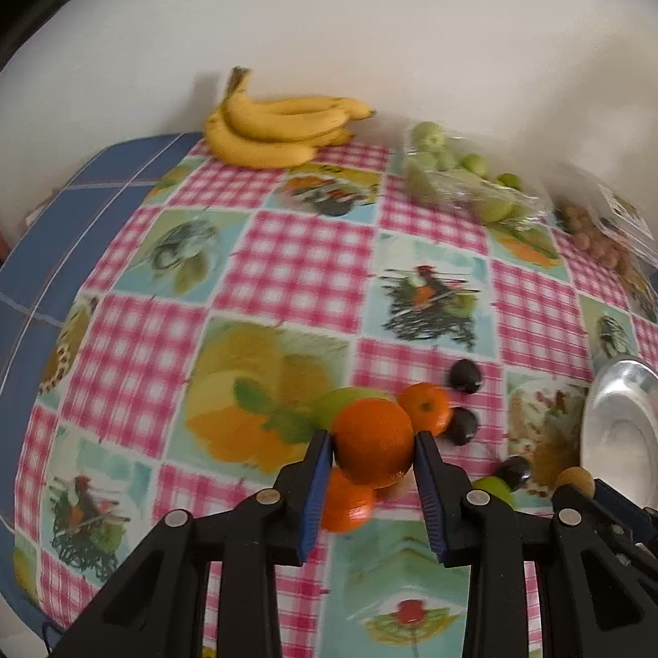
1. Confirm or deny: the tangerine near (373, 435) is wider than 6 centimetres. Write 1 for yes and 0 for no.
0
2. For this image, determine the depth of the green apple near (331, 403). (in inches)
About 7.1 inches
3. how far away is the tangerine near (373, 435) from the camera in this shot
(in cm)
About 11.7 centimetres
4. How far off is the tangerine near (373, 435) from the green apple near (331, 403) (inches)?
About 2.7 inches
